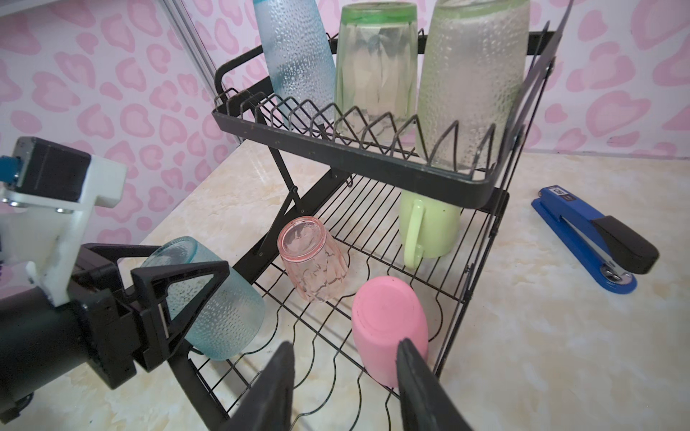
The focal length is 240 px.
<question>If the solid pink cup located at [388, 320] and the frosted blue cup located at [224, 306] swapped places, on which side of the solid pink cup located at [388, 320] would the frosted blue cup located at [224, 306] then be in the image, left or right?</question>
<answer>right</answer>
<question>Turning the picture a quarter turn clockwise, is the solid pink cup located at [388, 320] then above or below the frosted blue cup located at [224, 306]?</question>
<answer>below</answer>
